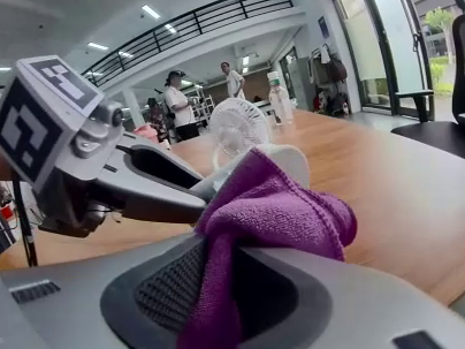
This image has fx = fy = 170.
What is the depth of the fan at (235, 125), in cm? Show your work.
True span ≈ 11.2 cm
Opposite edges: (214, 136), (263, 113)
Apparent span = sqrt((263 - 214)^2 + (136 - 113)^2) = 54 px
Depth = focal length * true span / apparent span = 170 * 11.2 / 54 = 35.3 cm
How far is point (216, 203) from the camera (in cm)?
11.4
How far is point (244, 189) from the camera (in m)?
0.11
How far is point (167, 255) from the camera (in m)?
0.07
